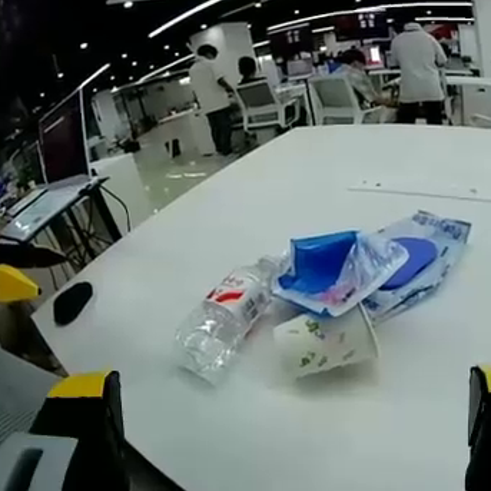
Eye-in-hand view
For this photo, is the paper cup at column 324, row 341 or the flat sheet at column 417, row 189 closer to the camera?
paper cup
the depth at the red label at column 231, row 295? [inches] Number only.
12.1
how big is the paper cup at column 324, row 341 lengthwise
[inches] Number only.
3.4
